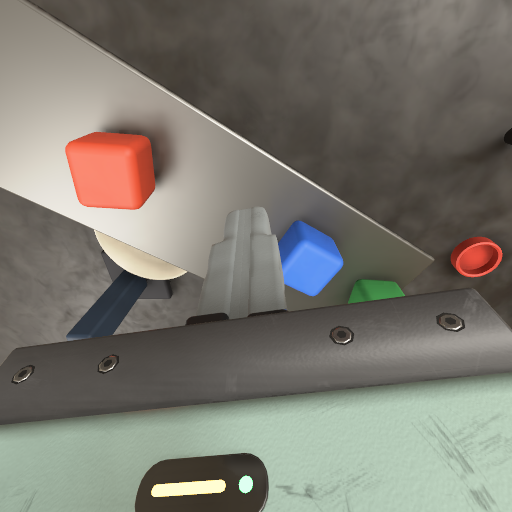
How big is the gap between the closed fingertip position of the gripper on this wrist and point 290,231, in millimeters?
92

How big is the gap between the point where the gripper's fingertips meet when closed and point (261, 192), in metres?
0.088

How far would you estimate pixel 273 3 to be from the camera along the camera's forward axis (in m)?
0.264

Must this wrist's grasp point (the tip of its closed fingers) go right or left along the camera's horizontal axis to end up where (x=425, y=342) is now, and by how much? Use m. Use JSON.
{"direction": "right", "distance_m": 0.035}

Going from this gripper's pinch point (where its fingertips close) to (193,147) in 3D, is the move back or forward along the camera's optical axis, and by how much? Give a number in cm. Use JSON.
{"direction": "forward", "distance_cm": 6.1}

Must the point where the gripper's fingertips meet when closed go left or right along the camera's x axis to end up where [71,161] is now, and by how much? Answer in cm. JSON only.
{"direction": "left", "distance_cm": 10.7}

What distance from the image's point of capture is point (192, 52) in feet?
0.948

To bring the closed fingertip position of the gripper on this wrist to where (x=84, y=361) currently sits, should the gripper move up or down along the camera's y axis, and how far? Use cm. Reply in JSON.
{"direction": "down", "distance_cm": 4.0}

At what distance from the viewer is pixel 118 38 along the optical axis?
0.289 meters

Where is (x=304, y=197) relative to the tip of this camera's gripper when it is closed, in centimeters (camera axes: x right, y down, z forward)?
(4.2, -3.1, 8.3)

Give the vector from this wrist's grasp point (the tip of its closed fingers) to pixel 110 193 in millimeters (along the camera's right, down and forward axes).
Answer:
(-89, -24, 35)

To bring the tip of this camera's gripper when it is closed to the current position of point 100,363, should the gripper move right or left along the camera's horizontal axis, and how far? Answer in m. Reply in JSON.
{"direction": "left", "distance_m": 0.031}

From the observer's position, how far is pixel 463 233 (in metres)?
0.355

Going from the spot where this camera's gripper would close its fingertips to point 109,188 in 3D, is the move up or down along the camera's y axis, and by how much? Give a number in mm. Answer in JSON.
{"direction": "up", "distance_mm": 27}

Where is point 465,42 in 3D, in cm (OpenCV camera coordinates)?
(18.9, -19.3, 26.4)

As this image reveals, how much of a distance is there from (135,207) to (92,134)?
2.18 inches

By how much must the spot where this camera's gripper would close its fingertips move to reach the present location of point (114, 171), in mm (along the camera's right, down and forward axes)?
(-83, -36, 27)

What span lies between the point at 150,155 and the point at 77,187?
2.04 inches

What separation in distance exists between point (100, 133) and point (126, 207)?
0.177 feet

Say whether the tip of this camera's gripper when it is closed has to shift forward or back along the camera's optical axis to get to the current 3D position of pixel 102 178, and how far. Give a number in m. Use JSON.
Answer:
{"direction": "forward", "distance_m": 0.029}
